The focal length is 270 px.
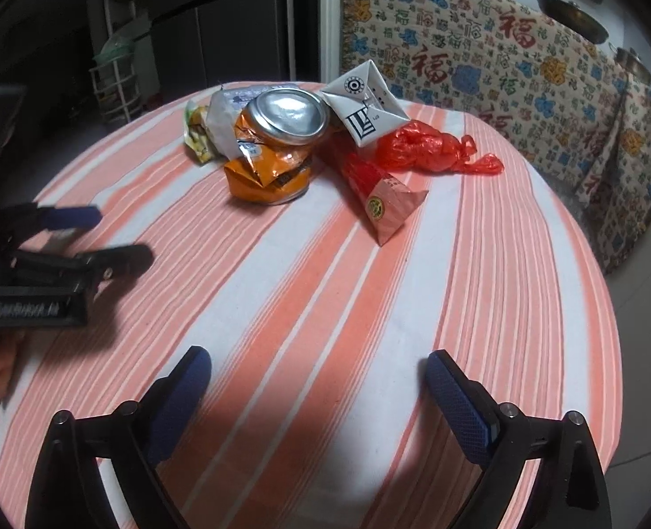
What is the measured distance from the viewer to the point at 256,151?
0.477ft

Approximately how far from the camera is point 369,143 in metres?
0.162

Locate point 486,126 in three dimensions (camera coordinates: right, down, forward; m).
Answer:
(0.227, -0.196, 0.300)

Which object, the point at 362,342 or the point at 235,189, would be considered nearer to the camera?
the point at 362,342

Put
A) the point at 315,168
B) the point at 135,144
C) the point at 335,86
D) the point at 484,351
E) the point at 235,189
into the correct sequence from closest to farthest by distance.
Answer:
the point at 484,351, the point at 335,86, the point at 235,189, the point at 315,168, the point at 135,144

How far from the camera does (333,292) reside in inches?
5.21

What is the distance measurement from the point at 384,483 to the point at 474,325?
86 millimetres

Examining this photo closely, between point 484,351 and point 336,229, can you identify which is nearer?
point 484,351

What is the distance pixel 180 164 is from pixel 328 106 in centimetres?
14.7

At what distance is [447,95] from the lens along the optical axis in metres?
0.672

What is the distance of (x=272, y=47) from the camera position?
730 millimetres

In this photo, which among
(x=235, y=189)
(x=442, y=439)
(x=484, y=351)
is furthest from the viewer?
(x=235, y=189)

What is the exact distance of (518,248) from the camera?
15.4cm

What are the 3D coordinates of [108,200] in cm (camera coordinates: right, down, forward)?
(-19.5, -6.1, 18.5)

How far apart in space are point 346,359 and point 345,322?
0.71 inches

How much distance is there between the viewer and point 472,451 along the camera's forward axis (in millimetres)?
61

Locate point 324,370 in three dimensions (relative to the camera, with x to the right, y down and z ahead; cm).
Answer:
(0.0, 4.4, 10.8)

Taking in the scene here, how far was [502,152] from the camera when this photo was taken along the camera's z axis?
0.815 ft

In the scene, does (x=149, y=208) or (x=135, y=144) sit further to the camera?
(x=135, y=144)

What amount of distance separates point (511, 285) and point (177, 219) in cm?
21.8

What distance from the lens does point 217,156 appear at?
216mm

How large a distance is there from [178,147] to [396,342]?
27.1cm

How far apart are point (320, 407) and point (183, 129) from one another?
12.86 inches
